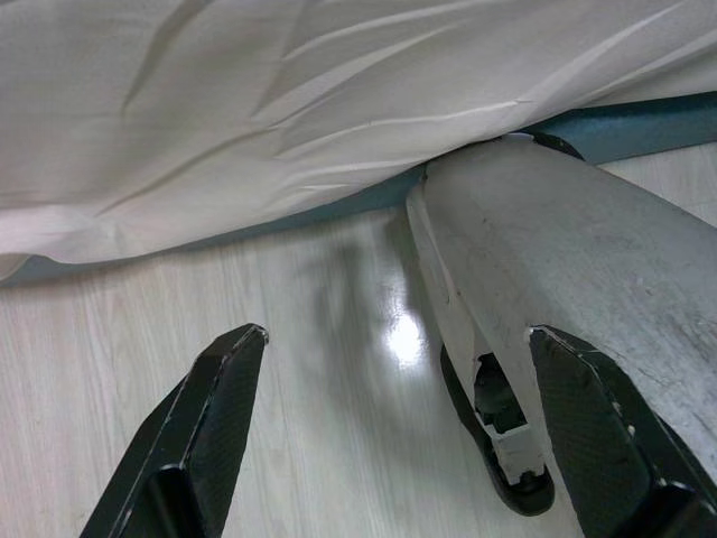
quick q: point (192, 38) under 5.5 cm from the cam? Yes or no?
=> No
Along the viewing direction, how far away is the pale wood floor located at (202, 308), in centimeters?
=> The pale wood floor located at (202, 308) sits about 53.9 cm away.
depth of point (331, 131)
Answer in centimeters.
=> That's 21.0 cm.
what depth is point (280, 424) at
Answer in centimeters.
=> 53.4 cm or so.
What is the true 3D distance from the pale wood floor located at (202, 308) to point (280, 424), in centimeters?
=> Looks like 16.4 cm.
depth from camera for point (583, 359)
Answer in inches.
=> It's about 3.5 in away.
